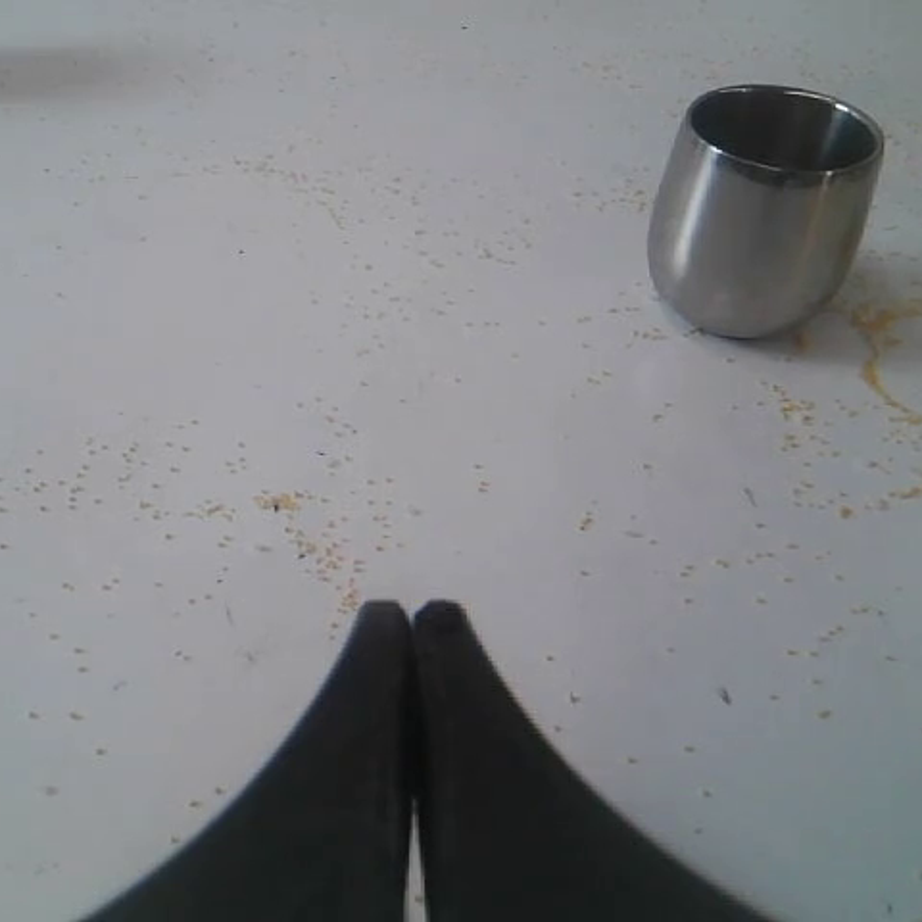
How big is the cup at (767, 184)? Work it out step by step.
Actual span ~ 9.8 cm
Edge pixels: (726, 336), (793, 90)
Span in pixels = sqrt((793 - 726)**2 + (336 - 90)**2) = 255 px
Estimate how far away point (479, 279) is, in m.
0.400
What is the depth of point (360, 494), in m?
0.304
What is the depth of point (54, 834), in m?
0.222
